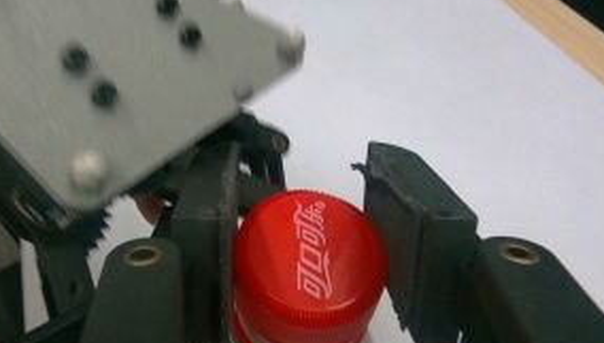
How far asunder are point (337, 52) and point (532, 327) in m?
0.383

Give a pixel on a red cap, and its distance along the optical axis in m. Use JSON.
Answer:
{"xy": [305, 267], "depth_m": 0.098}

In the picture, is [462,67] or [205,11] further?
[462,67]

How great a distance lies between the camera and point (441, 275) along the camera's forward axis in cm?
9.5

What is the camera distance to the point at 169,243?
0.278 ft

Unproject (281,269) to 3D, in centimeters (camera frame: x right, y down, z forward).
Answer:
(-0.4, 2.0, 9.7)

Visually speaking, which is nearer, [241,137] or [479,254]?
[479,254]

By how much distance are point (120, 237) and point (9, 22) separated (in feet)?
0.849

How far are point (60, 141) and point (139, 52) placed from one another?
18 mm

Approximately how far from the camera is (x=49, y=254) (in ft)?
0.299

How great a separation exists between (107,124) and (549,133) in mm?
402

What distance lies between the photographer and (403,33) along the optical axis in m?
0.457

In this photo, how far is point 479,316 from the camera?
89 millimetres

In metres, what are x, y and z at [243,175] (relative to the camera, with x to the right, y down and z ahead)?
(-0.020, 0.001, 0.152)

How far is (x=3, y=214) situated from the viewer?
0.290ft

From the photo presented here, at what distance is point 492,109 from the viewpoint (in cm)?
40.2

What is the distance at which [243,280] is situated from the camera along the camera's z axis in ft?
0.317
